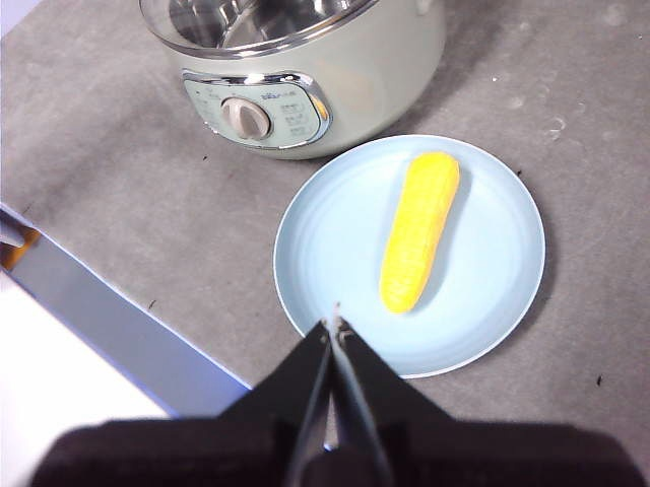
A caption banner slides in from one edge of the photo. From which edge, top or bottom, must it come to cover the sage-green steamer at (376,76) before the yellow-orange corn at (418,229)?
[a] top
[b] bottom
[a]

Suppose the gripper picks items starting from the bottom of the frame and working up. Which of the yellow-orange corn at (418,229) or the sage-green steamer at (376,76) does it pick first?
[a] the sage-green steamer
[b] the yellow-orange corn
[b]

If the light blue plate at (498,285) were knocked straight sideways toward the farther of the photo's left and right edges, which edge would it head for, right or left?
[a] left
[b] right
[a]

If the camera pans steadily, which direction, right or left, makes the light blue plate at (498,285) drop out of view soonest?
[a] right
[b] left
[b]

